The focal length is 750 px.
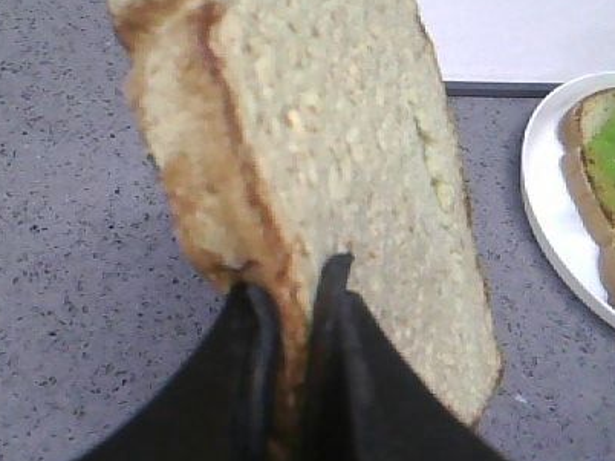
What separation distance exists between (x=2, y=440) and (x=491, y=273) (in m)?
0.231

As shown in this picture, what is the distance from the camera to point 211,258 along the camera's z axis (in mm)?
117

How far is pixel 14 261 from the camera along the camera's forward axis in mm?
332

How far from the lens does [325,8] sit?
0.463 feet

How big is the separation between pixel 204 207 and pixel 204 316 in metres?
0.227

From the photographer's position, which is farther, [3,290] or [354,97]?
[3,290]

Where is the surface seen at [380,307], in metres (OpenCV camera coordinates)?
(0.014, 0.015, 0.145)

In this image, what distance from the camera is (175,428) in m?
0.078

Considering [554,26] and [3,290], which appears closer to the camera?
[3,290]

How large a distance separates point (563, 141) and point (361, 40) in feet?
0.988

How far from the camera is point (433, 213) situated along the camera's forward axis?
0.173m

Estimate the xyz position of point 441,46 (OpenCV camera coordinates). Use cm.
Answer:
(8.1, -11.0, 44.5)

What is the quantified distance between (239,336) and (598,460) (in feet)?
0.934

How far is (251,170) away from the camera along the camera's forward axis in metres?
0.114

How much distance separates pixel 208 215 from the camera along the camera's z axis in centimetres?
11.5

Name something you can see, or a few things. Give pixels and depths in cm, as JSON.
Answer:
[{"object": "bread", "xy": [317, 98], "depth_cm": 13.3}]

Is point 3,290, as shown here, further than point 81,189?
No

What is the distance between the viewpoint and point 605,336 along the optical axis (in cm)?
37.1
